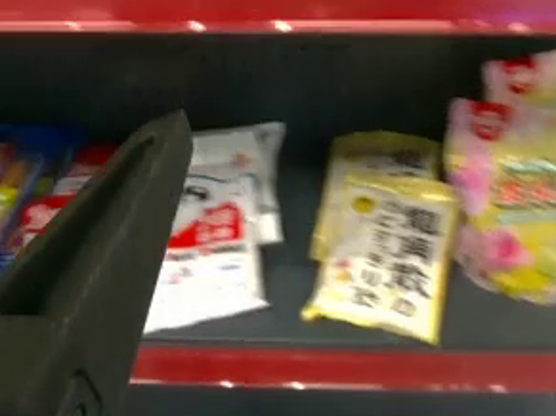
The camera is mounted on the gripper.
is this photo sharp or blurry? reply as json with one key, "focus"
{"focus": "blurry"}
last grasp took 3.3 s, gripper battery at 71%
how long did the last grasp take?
the last grasp took 3.3 s.
Is the spot @ 547,184 nearer to the camera than point 102,229, or the other way round?
point 102,229
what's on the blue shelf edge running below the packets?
the shelf edge is red, not blue
the depth at point 497,52? Report lengths in cm. Roughly is fine. Number only.
67
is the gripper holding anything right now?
no, it doesn't look like it's holding anything.
